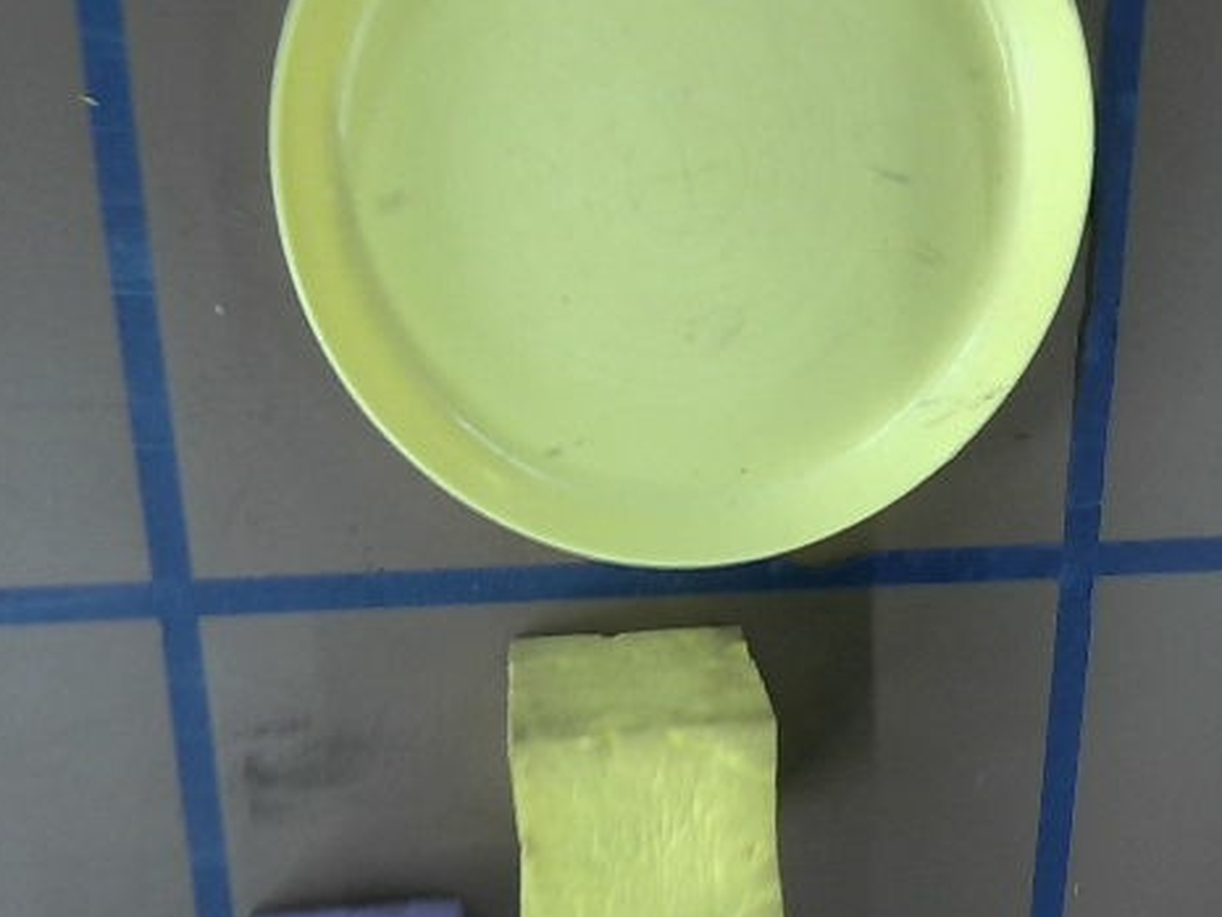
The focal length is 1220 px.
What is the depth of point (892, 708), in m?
0.335
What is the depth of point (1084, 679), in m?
0.338
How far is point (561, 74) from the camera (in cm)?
28.0
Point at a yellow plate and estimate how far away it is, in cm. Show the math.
Position in the image: (684, 216)
Edge pixels: (285, 241), (1076, 241)
Size in the image = 1076 - 285 = 791 px
True size ≈ 18.3 cm
Distance = focal length · true size / size in the image = 1220 · 18.3 / 791 = 28.2 cm
